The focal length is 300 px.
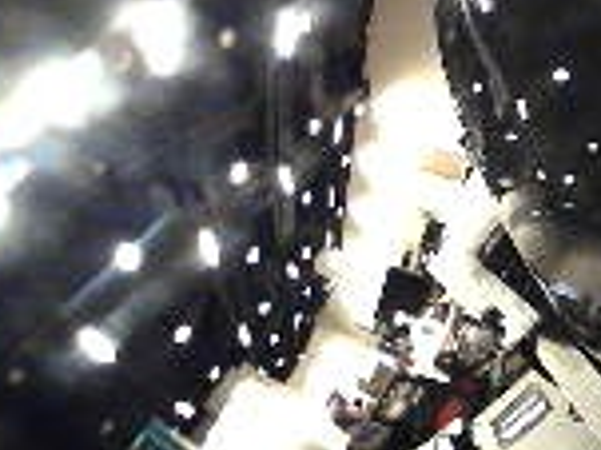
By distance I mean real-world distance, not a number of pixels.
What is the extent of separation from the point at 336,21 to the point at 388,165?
2852 mm

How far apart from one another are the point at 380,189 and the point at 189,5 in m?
4.729

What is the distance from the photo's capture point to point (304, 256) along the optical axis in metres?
6.548

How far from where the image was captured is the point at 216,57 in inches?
123.74

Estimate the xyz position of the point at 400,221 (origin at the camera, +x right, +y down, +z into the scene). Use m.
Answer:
(2.030, -0.065, 6.007)

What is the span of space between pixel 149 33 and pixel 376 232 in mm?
5419

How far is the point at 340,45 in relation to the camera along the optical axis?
4501mm

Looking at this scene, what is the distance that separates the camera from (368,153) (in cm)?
597.9

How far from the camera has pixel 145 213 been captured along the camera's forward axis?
334.8 cm

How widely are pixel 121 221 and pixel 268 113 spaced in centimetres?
232.2

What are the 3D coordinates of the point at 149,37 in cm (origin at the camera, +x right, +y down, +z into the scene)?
(-148.6, -164.0, 240.9)

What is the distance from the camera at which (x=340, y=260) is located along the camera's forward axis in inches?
287.89

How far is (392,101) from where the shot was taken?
199.91 inches

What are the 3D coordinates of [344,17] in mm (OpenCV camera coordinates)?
(547, -3345, 4221)

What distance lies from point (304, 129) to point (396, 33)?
2313mm

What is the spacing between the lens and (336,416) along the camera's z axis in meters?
2.650

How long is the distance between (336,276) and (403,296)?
553.0cm

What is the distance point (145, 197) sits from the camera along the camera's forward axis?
3268 millimetres
